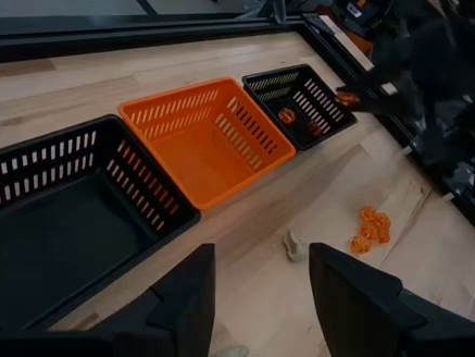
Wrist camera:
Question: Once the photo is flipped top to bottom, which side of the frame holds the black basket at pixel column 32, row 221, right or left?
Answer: left

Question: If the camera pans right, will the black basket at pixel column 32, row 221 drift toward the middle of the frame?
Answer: no

